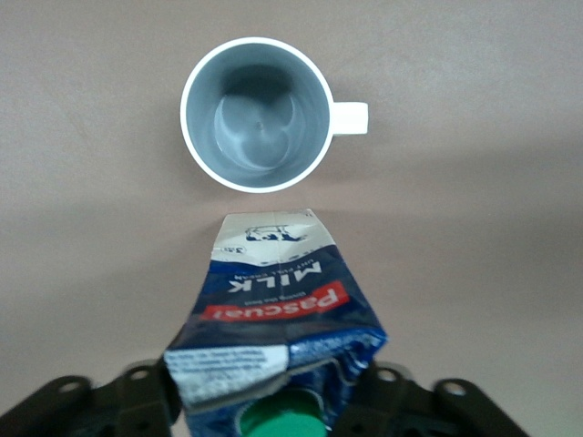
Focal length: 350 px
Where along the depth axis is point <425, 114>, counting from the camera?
0.28 m

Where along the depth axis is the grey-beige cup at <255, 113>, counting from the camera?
0.27 m

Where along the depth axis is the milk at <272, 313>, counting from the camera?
0.13 m

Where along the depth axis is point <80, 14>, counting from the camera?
0.25 m

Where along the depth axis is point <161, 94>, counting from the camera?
0.27 m

